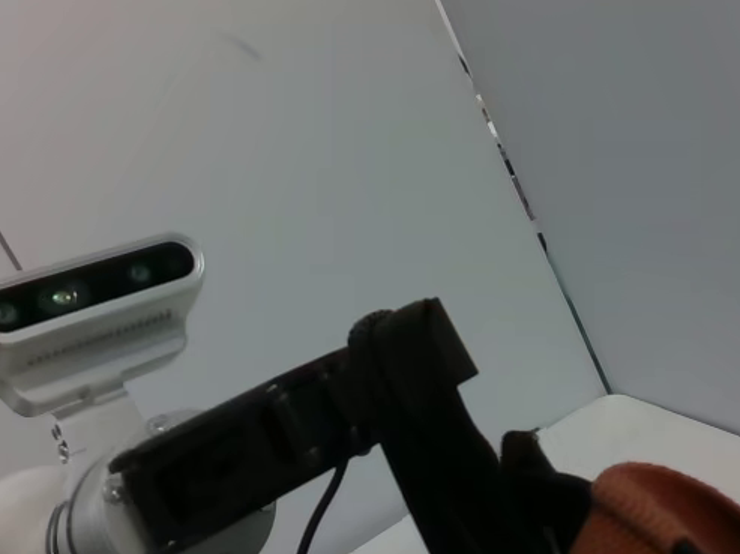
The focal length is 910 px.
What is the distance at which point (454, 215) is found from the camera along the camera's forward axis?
0.806 metres

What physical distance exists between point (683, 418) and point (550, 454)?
0.118 metres

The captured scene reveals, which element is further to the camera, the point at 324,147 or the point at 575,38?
the point at 324,147

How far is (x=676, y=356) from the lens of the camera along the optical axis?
2.340ft

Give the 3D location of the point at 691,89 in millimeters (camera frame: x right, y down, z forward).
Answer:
(195, -114, 548)

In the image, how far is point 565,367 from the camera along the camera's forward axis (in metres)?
0.845

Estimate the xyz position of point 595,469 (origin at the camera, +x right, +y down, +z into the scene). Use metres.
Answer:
(0.182, 0.156, 0.728)

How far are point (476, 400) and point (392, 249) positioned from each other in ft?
0.528

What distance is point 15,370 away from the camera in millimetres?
303

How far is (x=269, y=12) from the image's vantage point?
75.3 cm

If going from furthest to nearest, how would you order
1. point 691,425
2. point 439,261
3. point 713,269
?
1. point 439,261
2. point 691,425
3. point 713,269

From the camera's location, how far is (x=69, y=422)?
317mm

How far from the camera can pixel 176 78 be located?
741 millimetres

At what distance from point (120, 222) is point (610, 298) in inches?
16.04

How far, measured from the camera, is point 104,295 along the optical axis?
12.12 inches

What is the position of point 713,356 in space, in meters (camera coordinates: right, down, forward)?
(0.254, 0.059, 0.663)

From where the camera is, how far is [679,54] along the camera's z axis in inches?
21.37

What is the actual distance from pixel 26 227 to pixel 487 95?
39.1 centimetres

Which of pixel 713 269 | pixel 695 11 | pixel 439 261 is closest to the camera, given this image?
pixel 695 11

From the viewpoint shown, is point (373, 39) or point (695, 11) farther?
point (373, 39)

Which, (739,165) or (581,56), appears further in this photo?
(581,56)

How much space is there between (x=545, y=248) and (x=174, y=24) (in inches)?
14.60

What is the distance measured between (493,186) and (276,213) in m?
0.195
